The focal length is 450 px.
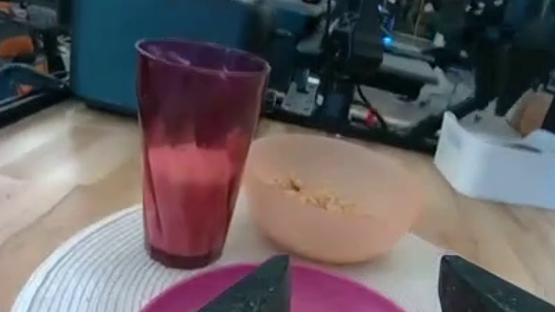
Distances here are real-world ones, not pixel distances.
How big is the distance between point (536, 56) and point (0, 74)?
2.109ft

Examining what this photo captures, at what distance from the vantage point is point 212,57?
35.8cm

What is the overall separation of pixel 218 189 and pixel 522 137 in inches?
22.96

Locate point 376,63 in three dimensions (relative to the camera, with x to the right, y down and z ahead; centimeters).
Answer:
(15.5, -14.3, 69.8)

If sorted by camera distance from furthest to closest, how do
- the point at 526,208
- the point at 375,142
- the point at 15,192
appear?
the point at 375,142
the point at 526,208
the point at 15,192

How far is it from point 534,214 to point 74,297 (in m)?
0.565

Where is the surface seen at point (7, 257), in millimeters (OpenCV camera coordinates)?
(-192, 73, 336)

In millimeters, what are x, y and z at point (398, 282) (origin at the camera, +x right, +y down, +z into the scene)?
(108, 112, 384)

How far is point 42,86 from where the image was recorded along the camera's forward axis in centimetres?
62.0

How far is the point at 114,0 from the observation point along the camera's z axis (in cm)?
56.9

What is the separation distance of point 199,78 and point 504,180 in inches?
19.04

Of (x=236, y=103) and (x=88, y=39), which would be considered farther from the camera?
(x=88, y=39)

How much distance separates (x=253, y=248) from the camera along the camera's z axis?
0.389 meters

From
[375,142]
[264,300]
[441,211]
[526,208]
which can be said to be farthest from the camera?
[375,142]

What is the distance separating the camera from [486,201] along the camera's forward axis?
0.597 metres

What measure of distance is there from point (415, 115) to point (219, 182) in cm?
58.5

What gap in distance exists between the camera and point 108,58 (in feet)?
1.943

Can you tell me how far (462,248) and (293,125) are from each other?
355 millimetres

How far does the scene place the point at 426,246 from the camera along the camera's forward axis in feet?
1.477

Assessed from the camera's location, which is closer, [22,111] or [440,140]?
[22,111]

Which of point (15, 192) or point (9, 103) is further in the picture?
point (9, 103)

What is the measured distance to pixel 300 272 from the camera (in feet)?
1.082

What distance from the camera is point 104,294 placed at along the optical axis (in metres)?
0.313
